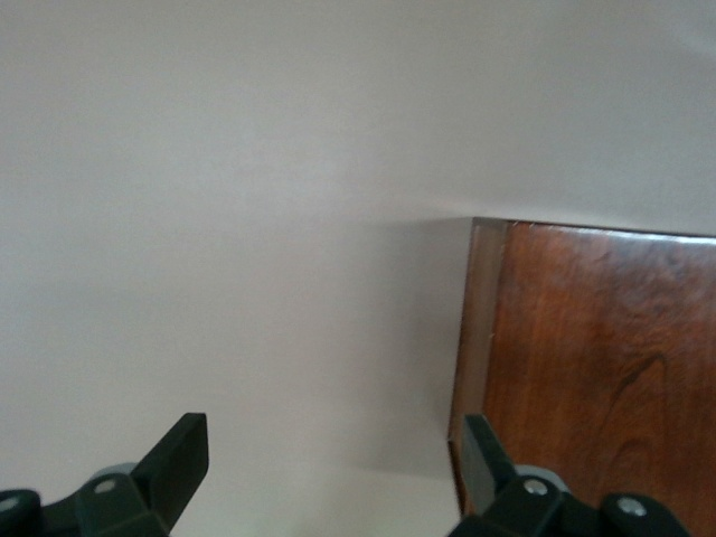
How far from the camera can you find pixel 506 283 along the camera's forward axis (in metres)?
0.416

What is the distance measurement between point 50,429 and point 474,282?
752 millimetres

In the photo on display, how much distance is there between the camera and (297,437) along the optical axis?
2.279 ft

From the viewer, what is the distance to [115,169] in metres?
0.665

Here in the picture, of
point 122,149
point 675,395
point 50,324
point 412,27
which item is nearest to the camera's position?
point 675,395

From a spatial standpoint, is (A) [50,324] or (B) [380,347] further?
(A) [50,324]

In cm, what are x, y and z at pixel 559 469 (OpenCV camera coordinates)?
(20.1, 19.8, 43.5)

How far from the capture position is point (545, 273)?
411mm

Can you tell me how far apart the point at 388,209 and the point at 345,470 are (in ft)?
1.374

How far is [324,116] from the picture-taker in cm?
62.0

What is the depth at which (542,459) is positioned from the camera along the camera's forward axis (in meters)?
0.436

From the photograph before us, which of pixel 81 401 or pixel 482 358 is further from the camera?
pixel 81 401

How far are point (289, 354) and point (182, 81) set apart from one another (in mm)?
438

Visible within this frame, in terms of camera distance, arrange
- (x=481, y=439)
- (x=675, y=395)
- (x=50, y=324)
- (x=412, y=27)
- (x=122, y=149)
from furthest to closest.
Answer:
(x=50, y=324) → (x=122, y=149) → (x=412, y=27) → (x=675, y=395) → (x=481, y=439)

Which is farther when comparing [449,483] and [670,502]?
[449,483]

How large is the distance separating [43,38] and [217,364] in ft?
1.832

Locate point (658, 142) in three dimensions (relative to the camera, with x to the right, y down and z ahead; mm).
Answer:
(398, -175, 576)

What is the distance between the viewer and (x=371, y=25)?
595 millimetres

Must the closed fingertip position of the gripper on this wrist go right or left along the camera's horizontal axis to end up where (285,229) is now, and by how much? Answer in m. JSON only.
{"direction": "left", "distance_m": 0.103}

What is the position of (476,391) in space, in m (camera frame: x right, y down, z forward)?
(0.125, 0.128, 0.472)

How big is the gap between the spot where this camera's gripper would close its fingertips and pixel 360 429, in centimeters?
54.8

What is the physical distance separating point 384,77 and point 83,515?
609 mm

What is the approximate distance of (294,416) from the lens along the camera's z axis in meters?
0.690

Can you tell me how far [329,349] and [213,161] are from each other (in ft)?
1.094

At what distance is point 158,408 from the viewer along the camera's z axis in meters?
0.715

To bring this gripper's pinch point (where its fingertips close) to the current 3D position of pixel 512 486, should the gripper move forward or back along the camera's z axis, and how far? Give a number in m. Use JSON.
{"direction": "back", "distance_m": 0.058}

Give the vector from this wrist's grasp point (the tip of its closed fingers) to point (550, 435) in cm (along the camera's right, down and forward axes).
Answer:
(20.0, 10.1, 26.7)
